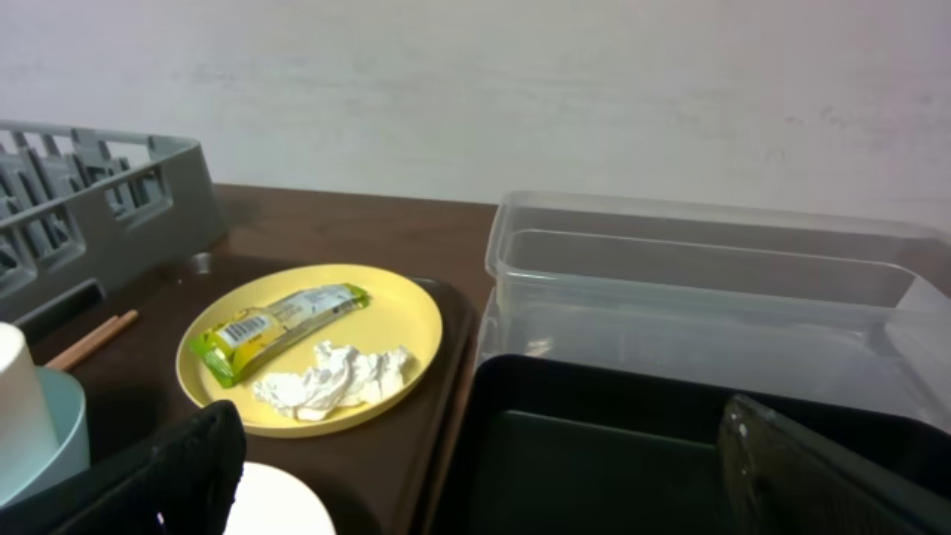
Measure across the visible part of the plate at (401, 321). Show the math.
Real size ~ 18.0 cm
Edges: (178, 377), (440, 325)
Size in pixels = sqrt((440 - 178)**2 + (377 - 325)**2) = 267 px
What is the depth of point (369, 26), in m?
0.538
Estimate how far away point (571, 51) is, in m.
0.524
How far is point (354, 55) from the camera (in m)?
0.555
